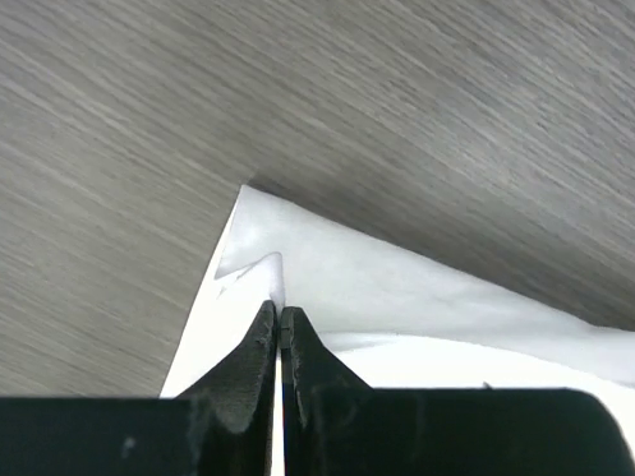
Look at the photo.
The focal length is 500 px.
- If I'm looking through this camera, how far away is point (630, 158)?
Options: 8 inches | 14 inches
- 8 inches
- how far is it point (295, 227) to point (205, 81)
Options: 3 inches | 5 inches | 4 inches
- 3 inches
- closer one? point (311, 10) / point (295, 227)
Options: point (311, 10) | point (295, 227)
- point (311, 10)
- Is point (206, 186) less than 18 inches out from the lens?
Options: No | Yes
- Yes
